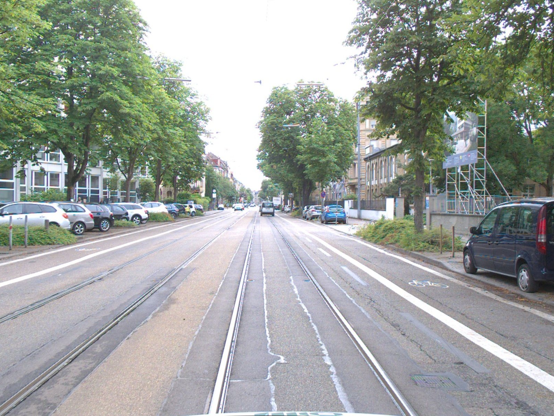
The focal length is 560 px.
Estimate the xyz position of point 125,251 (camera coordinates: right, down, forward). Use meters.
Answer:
(-4.90, 1.35, 18.05)

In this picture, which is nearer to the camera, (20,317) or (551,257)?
(20,317)

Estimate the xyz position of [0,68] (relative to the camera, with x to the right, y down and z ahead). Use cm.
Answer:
(-932, -447, 1868)

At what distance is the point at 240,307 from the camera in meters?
8.36

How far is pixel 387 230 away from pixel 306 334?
18.4 m

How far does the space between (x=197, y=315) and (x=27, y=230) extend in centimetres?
1309

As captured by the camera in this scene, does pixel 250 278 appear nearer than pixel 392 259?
Yes

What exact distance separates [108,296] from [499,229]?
844 cm

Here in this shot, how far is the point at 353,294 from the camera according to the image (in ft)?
32.0

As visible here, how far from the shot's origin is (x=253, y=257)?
16403mm

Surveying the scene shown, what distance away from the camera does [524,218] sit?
38.0ft

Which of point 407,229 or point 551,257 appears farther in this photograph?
point 407,229

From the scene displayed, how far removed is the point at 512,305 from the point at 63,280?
334 inches

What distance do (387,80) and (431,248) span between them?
8.56 metres

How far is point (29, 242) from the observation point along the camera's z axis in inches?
772

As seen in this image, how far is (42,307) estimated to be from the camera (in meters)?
8.42

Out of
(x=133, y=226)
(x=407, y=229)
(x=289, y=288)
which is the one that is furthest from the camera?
(x=133, y=226)

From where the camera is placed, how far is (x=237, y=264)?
14.4 m

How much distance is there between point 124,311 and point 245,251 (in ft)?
33.4

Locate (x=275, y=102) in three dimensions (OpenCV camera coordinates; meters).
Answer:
(-0.17, -12.15, 67.29)

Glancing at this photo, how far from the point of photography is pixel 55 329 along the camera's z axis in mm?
6769

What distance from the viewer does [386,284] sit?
11212 millimetres

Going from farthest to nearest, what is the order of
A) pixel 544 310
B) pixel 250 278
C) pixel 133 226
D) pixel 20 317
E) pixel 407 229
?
pixel 133 226, pixel 407 229, pixel 250 278, pixel 544 310, pixel 20 317
